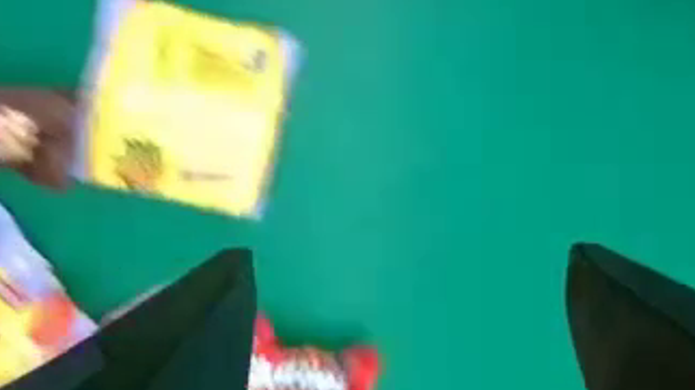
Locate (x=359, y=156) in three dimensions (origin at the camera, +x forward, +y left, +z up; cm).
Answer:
(31.7, -0.5, 1.8)

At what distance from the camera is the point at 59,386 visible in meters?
0.064

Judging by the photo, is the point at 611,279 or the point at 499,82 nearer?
the point at 611,279

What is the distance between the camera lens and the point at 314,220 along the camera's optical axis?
31.8 cm

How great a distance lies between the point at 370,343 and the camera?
33.6 cm

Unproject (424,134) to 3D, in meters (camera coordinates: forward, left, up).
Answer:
(0.323, -0.035, 0.028)

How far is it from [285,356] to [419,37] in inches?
6.06

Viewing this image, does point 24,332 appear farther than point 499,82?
No

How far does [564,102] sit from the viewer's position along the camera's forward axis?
337 mm

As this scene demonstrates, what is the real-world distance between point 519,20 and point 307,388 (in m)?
0.194

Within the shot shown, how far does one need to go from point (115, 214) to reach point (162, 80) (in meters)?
0.061

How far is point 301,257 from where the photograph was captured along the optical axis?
0.319 m

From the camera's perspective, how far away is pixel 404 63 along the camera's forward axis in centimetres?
31.4

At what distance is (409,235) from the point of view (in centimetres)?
33.0

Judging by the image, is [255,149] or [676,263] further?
[676,263]

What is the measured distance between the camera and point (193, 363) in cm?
7.5

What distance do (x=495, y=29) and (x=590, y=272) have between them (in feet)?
0.796

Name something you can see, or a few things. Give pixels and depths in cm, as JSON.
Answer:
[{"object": "yellow packet", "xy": [188, 102], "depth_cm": 28.4}]
